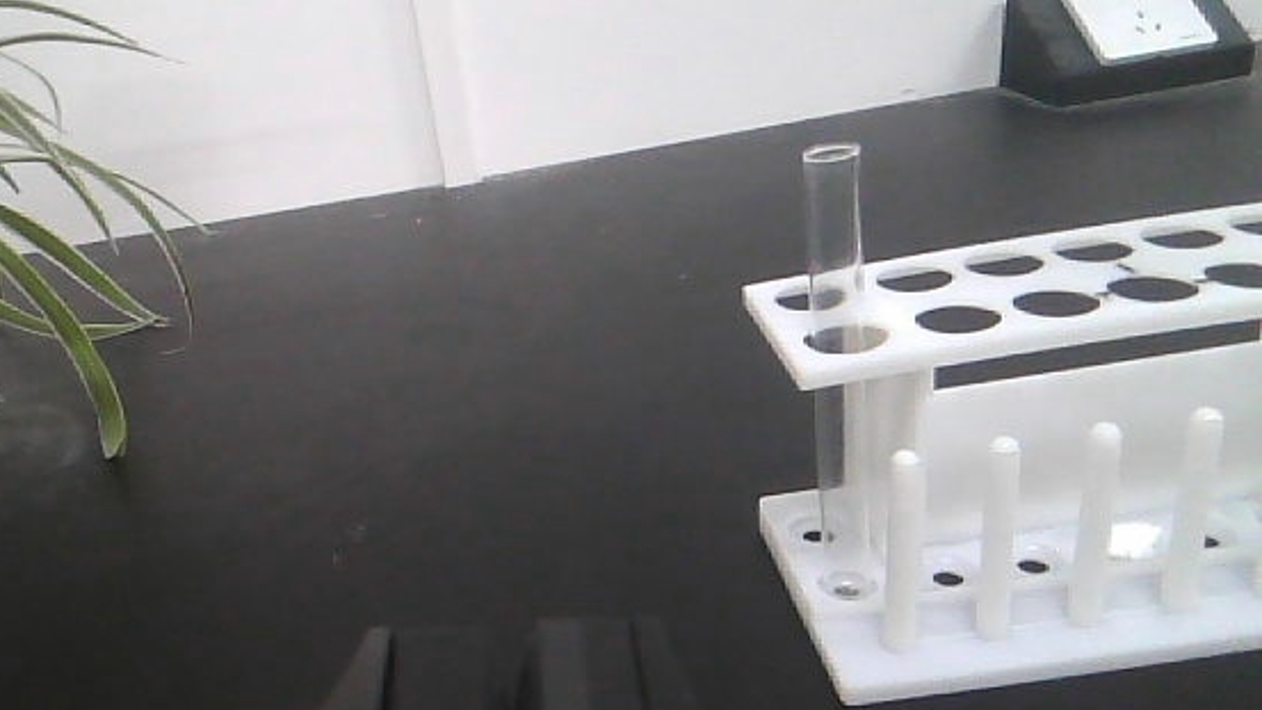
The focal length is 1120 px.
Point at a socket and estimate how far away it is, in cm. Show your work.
Position in the image: (1133, 12)
Edge pixels: (1076, 24), (1195, 4)
Apparent size = sqrt((1195 - 1076)^2 + (24 - 4)^2) = 121 px
Actual size: about 9.0 cm
Depth = focal length * actual size / apparent size = 1120 * 9.0 / 121 = 83.3 cm
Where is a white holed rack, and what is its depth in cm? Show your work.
Position in the image: (1062, 521)
Edge pixels: (993, 242), (1054, 676)
Apparent size = sqrt((1054 - 993)^2 + (676 - 242)^2) = 438 px
Actual size: about 13.9 cm
Depth = focal length * actual size / apparent size = 1120 * 13.9 / 438 = 35.5 cm
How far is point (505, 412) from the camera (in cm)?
52.3
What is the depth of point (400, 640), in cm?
11.1
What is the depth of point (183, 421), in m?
0.566
